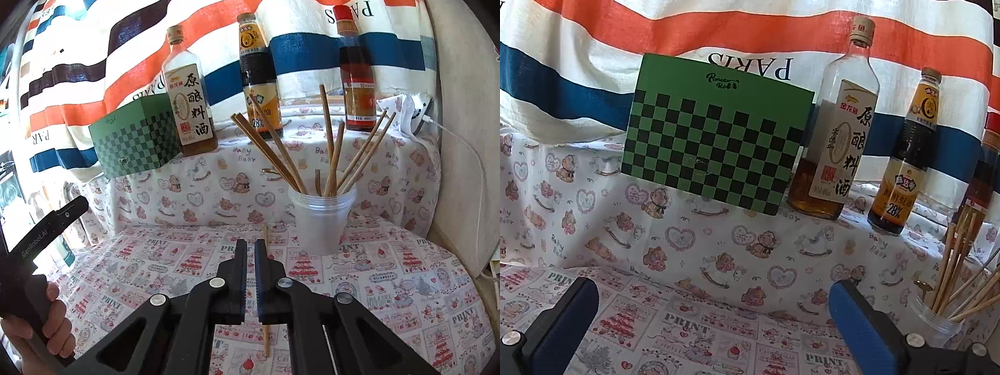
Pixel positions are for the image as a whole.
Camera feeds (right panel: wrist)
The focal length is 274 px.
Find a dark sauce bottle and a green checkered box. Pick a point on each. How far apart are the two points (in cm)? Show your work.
Dark sauce bottle: at (905, 158), depth ≈ 29.3 cm
Green checkered box: at (717, 144), depth ≈ 25.9 cm
Offset across the image ≈ 25.0 cm
Depth offset = 29.3 − 25.9 = 3.4 cm
Total distance = √(offset across the image² + depth offset²) = √(25.0² + 3.4²) = 25.2 cm
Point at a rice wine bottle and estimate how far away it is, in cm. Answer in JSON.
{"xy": [842, 135], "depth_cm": 27.2}
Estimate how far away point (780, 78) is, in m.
0.33
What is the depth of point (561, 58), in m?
0.28
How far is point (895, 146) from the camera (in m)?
0.31
